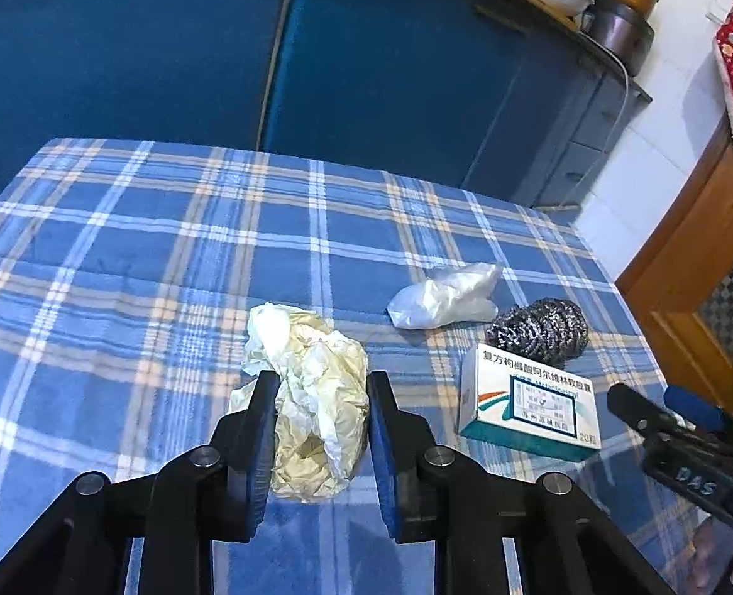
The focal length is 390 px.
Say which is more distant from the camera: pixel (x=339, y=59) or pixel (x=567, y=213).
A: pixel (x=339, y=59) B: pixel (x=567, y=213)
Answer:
B: pixel (x=567, y=213)
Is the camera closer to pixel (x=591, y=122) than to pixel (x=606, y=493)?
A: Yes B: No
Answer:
B: No
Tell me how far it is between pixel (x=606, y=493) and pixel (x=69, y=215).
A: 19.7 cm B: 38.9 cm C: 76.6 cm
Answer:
B: 38.9 cm
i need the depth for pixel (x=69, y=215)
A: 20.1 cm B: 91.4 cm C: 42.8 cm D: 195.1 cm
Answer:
A: 20.1 cm
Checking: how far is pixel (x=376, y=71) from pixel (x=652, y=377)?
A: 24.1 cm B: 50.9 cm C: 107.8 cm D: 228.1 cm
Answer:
B: 50.9 cm
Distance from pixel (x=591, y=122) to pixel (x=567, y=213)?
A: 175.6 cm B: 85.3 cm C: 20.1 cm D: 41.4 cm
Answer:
D: 41.4 cm
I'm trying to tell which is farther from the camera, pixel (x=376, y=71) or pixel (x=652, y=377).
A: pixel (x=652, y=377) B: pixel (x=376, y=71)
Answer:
B: pixel (x=376, y=71)
